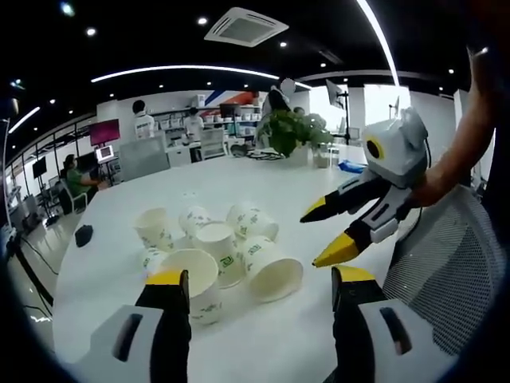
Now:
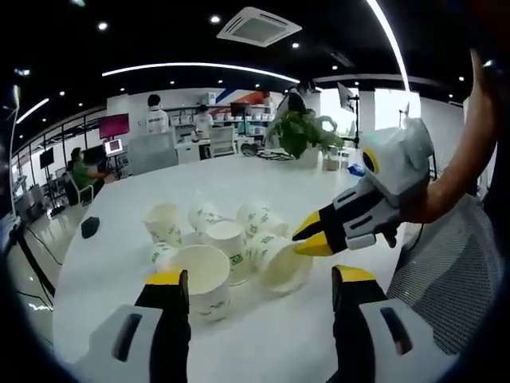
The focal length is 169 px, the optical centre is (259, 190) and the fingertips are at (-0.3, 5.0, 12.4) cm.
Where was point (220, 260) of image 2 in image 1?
[207, 263]
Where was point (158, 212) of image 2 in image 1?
[149, 217]
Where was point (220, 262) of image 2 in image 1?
[207, 266]
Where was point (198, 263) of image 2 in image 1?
[186, 267]
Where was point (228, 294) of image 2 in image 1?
[218, 297]
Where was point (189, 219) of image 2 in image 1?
[179, 223]
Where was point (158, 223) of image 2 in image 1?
[149, 228]
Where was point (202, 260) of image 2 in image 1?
[191, 263]
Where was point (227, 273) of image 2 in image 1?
[215, 276]
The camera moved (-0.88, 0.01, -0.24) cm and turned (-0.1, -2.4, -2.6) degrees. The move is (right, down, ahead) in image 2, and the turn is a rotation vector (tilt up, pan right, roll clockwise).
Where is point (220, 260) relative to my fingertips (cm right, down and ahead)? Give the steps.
Same point in image 1: (207, 263)
Lens distortion: small
With the camera's turn undone = (207, 263) rotated by (0.1, 2.4, 2.6) degrees = (211, 260)
Disparity in x = 211 − 220 = -9 px, too small to triangulate
Depth by eye ≈ 16.8 cm
Right of the camera ≈ -4.2 cm
Down from the camera ≈ 7.5 cm
Offset = (right, down, depth) − fingertips = (-4.2, 7.5, 16.8) − (-0.3, 5.0, 12.4) = (-3.9, 2.5, 4.4) cm
Between the fingers? no
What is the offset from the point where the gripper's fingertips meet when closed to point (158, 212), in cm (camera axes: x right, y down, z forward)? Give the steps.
Same point in image 1: (149, 217)
Lens distortion: too large to triangulate
Depth by eye ≈ 26.4 cm
Right of the camera ≈ -18.2 cm
Down from the camera ≈ 3.9 cm
Offset = (right, down, depth) − fingertips = (-18.2, 3.9, 26.4) − (-0.3, 5.0, 12.4) = (-17.9, -1.1, 14.0) cm
Between the fingers? no
